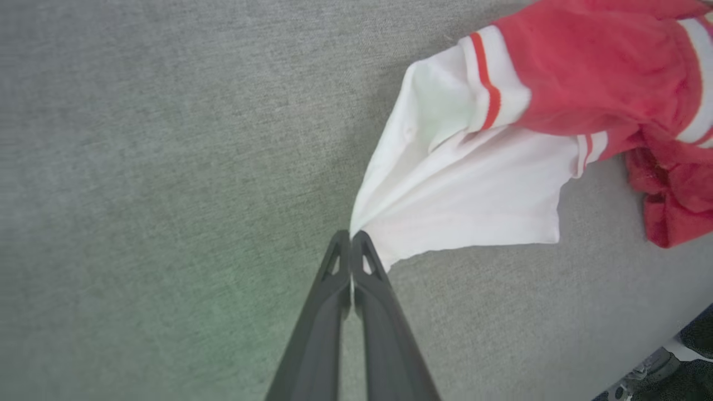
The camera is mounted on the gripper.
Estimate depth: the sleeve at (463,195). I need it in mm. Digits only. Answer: 141
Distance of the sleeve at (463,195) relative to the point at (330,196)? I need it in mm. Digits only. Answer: 68
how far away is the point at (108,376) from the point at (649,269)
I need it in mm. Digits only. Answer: 332
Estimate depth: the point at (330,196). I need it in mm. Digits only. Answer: 131
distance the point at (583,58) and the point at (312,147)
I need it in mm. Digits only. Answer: 148
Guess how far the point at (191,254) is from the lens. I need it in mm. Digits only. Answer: 114
